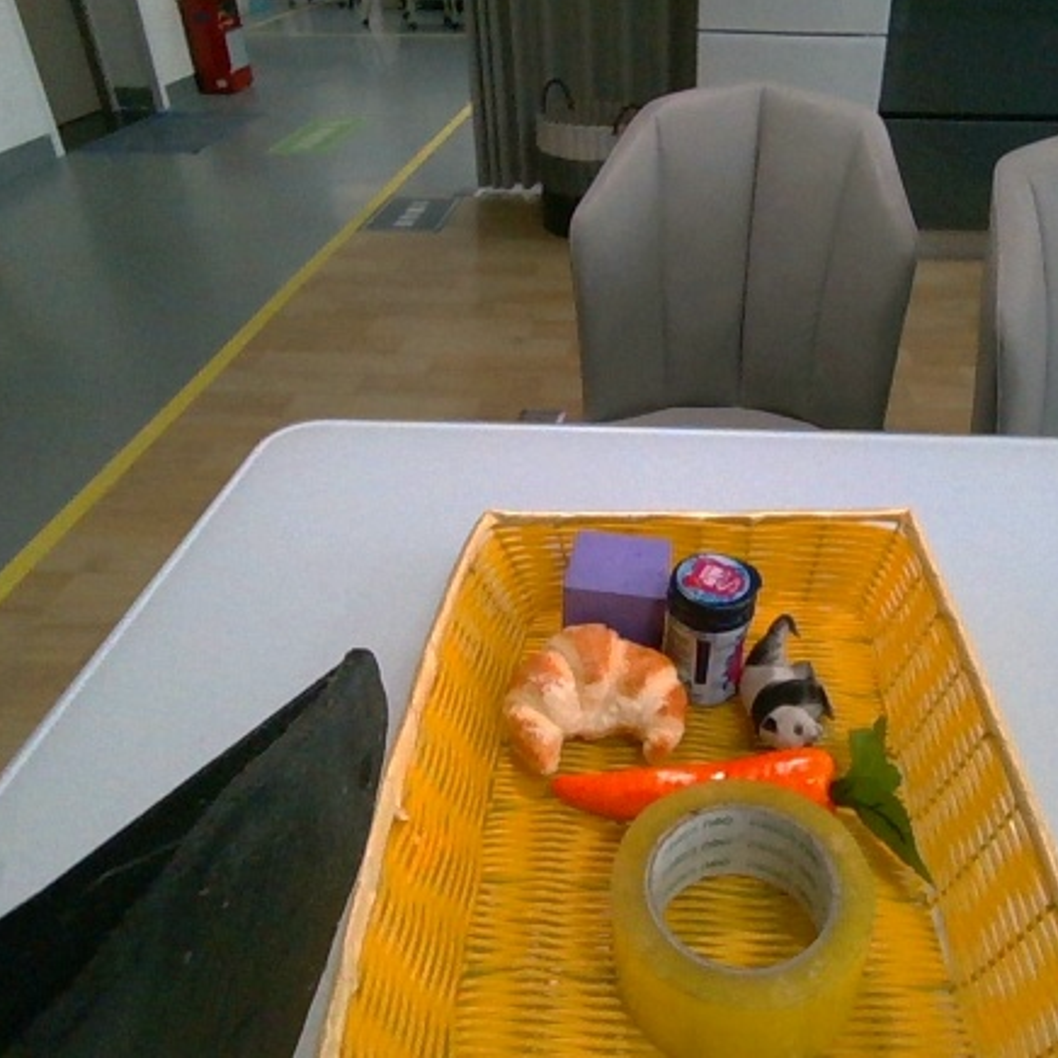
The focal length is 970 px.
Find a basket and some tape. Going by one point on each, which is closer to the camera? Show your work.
Basket: pixel (474, 935), depth ≈ 42.4 cm
Tape: pixel (695, 1008), depth ≈ 36.2 cm
Depths: 36.2 < 42.4
Closer: tape
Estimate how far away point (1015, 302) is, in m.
1.063
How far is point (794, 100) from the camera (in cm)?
122.1
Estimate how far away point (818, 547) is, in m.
0.611
